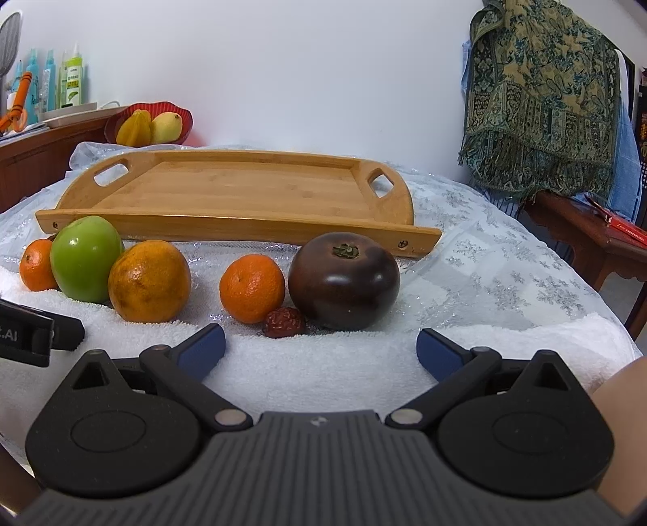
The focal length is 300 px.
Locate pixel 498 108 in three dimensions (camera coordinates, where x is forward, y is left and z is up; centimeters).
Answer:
(54.7, -41.3, 34.7)

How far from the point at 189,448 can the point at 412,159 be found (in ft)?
2.667

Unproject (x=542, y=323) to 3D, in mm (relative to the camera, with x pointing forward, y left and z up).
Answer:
(183, -171, -50)

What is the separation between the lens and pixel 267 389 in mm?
117

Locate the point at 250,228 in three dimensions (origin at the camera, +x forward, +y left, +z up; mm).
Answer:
(215, 51, 22)

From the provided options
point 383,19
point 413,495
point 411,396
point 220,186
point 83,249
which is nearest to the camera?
point 413,495

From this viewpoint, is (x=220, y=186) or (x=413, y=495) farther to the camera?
(x=220, y=186)

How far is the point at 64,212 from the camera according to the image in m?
0.197

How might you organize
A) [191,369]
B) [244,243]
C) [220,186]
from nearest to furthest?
1. [191,369]
2. [244,243]
3. [220,186]

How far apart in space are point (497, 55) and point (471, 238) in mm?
637

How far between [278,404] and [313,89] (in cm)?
73.4

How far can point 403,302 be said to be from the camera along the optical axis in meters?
0.192

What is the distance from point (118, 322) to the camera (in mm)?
140

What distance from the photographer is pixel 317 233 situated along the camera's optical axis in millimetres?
220

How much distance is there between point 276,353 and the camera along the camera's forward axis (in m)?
0.137

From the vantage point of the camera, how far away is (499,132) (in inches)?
21.86

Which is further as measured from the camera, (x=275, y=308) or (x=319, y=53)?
(x=319, y=53)

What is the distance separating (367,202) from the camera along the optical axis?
0.309 m

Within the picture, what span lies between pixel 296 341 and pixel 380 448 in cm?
10.3

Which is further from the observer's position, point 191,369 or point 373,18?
point 373,18

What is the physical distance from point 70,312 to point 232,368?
11.6cm

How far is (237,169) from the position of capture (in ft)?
1.265

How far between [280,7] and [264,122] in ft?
1.049
